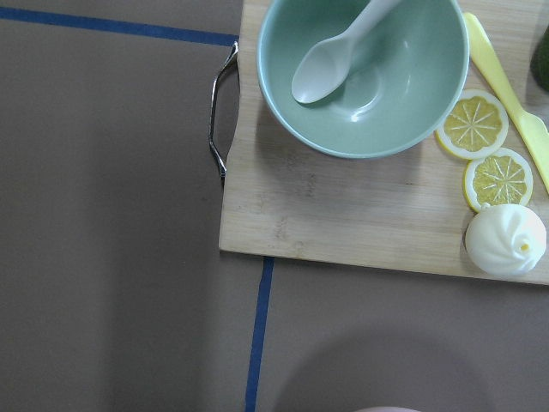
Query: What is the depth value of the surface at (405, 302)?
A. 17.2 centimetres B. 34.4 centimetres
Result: B
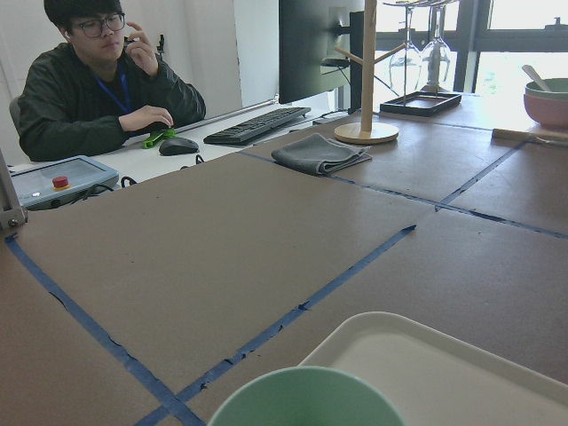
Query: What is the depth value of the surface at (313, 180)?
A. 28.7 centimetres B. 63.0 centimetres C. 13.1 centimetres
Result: B
